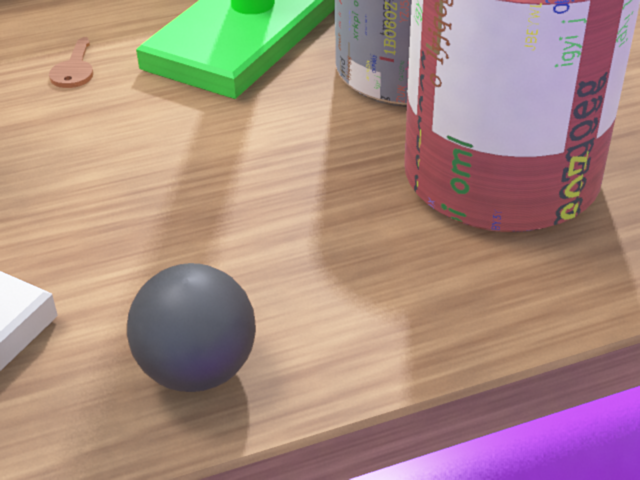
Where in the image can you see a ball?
[191, 327]

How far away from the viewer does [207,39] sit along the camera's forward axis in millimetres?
493

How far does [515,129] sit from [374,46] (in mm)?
109

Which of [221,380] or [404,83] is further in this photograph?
[404,83]

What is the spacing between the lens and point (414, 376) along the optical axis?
350 mm

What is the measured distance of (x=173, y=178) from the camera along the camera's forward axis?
43.5 cm

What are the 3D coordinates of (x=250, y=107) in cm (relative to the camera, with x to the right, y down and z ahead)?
(-3.2, -6.2, 47.5)

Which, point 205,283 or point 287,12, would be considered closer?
point 205,283

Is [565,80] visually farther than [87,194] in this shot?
No

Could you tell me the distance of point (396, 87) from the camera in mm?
462

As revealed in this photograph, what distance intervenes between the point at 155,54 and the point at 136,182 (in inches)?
3.27

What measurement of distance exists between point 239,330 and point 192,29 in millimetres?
221

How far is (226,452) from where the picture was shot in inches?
12.89

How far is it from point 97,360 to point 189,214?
0.08 meters

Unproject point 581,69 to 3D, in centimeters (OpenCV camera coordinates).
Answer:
(9.1, -5.9, 35.2)

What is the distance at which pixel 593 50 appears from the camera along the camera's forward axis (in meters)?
0.35

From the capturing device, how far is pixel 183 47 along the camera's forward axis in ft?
1.60

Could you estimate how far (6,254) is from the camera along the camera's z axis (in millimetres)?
401
